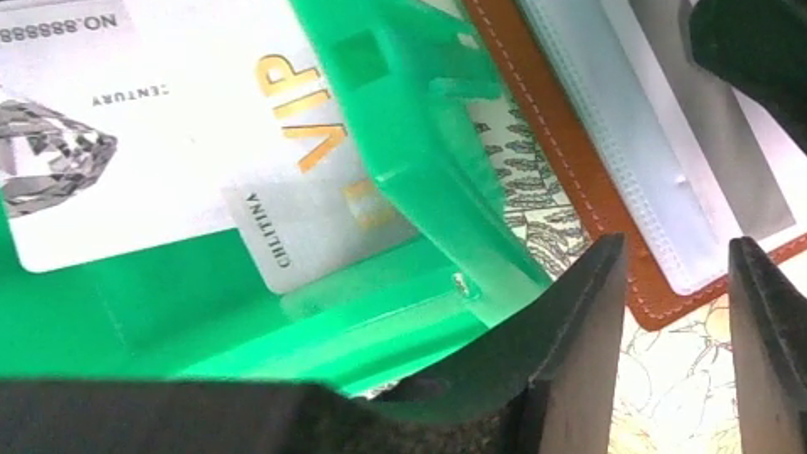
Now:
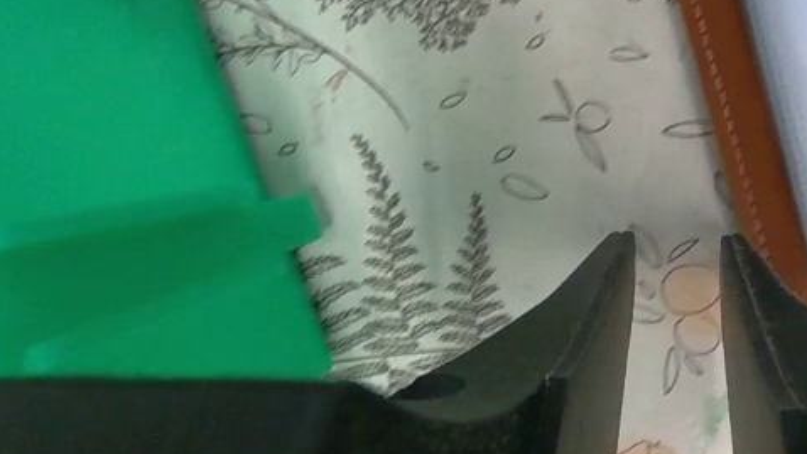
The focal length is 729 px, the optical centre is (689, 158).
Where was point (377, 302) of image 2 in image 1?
[518, 163]
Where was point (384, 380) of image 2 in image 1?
[523, 231]
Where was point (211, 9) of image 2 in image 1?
out of view
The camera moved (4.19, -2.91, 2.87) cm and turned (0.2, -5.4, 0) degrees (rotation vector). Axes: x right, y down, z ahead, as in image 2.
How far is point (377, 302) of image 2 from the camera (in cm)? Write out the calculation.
In image 1: (518, 163)
Lens distortion: small
Without the rotation = (518, 163) rotated by (-0.2, 5.4, 0) degrees = (589, 165)
Parallax in x = 589 - 377 = 212 px
Pixels from centre = 589 - 689 = -100 px
Depth = (focal length * move right - pixels from centre * move ahead) / parallax = (729 * 4.19 - (-100) * 2.87) / 212 = (3054.51 - (-287)) / 212 = 3341.51 / 212 = 15.8 cm
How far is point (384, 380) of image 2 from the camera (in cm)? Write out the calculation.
In image 1: (523, 231)
Lens distortion: small
Without the rotation = (523, 231) rotated by (-0.2, 5.4, 0) degrees = (594, 232)
Parallax in x = 594 - 384 = 210 px
Pixels from centre = 594 - 689 = -95 px
Depth = (focal length * move right - pixels from centre * move ahead) / parallax = (729 * 4.19 - (-95) * 2.87) / 210 = (3054.51 - (-272.65)) / 210 = 3327.16 / 210 = 15.8 cm
